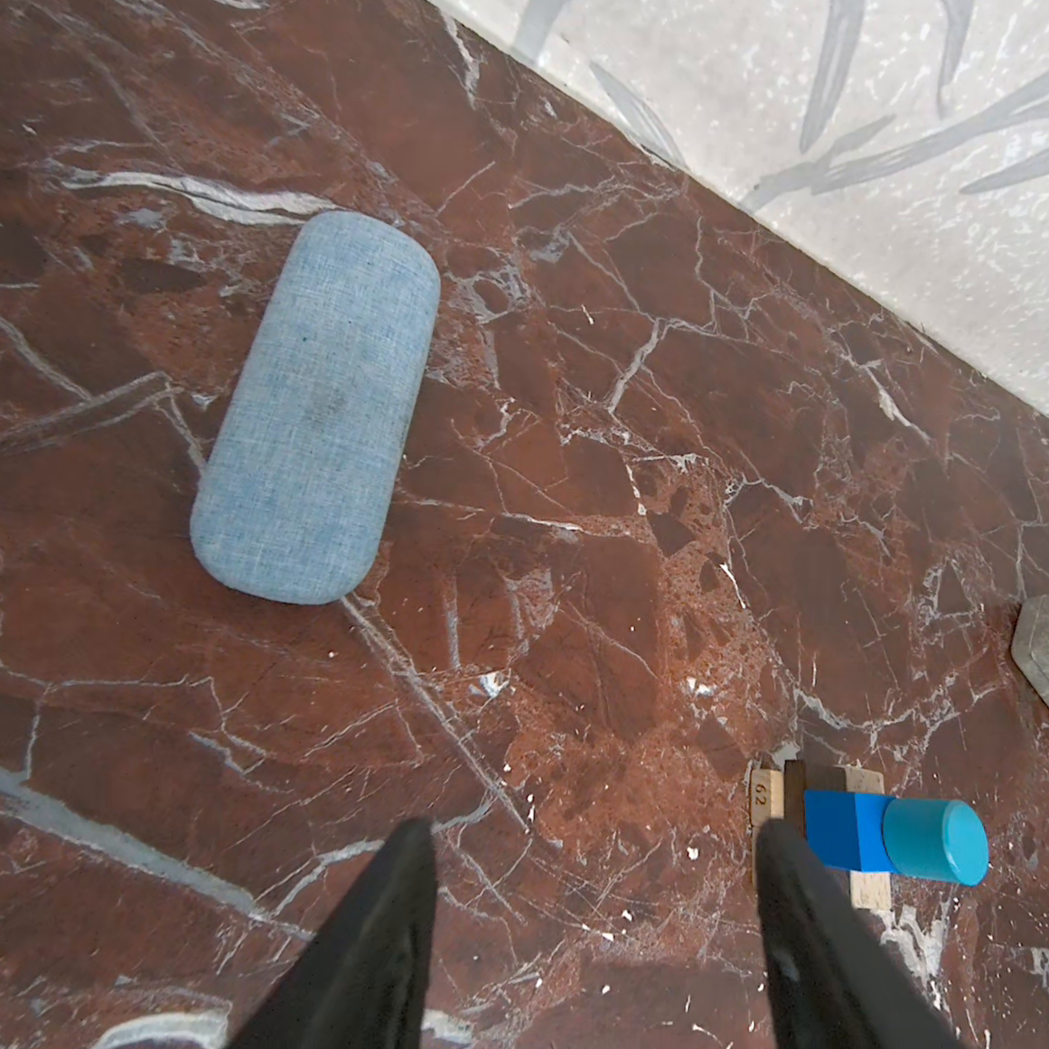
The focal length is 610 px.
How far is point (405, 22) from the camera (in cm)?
35.2
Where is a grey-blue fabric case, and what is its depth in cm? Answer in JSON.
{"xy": [291, 510], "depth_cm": 20.9}
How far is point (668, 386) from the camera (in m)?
0.37
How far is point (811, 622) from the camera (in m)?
0.38
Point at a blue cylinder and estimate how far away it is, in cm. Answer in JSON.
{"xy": [935, 834], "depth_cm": 25.2}
